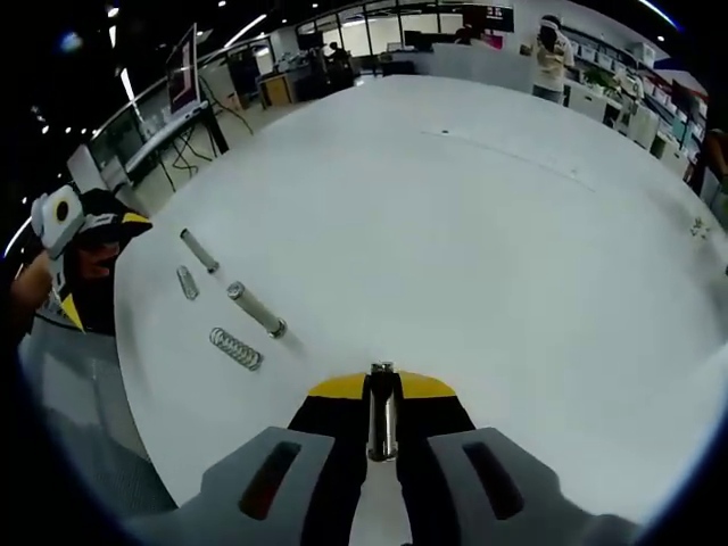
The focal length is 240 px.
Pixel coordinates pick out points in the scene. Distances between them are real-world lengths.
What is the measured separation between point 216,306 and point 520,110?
2.299ft

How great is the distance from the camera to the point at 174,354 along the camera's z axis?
0.16 m

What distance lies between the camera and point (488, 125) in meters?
0.35

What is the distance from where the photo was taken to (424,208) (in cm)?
22.3

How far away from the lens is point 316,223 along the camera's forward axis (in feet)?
0.77

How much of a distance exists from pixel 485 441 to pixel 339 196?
255 mm

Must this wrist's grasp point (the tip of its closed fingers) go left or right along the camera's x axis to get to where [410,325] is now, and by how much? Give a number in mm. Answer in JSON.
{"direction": "right", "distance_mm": 20}

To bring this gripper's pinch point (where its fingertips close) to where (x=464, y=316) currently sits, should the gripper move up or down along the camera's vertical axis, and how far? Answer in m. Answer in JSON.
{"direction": "up", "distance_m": 0.030}

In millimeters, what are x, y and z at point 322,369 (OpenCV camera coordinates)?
(-33, 65, 146)

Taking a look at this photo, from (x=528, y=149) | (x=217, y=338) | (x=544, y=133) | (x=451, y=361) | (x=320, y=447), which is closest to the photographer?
(x=320, y=447)

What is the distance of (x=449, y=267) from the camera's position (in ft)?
0.58

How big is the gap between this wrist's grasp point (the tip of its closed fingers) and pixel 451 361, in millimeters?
46

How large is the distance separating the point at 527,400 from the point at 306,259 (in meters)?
0.20

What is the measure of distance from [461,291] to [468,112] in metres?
0.44

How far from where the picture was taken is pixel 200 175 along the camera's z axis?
0.43m

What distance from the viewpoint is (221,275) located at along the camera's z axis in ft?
0.70

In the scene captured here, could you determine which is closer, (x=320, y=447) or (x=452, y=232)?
(x=320, y=447)

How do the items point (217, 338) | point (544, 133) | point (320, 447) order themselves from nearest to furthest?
point (320, 447), point (217, 338), point (544, 133)

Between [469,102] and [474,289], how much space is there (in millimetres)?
530

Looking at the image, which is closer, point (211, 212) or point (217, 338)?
point (217, 338)

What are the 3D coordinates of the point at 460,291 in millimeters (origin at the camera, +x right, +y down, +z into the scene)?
(62, 16, 165)

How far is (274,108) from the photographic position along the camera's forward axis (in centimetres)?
354.5

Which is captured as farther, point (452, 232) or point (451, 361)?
point (452, 232)

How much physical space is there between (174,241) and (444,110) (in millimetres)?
560

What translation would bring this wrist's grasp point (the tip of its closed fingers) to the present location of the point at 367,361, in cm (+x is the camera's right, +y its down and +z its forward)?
(-0.7, -0.3, 2.0)

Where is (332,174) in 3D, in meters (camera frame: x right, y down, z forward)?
(-0.052, -0.122, 0.290)

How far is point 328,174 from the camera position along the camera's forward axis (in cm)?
29.2
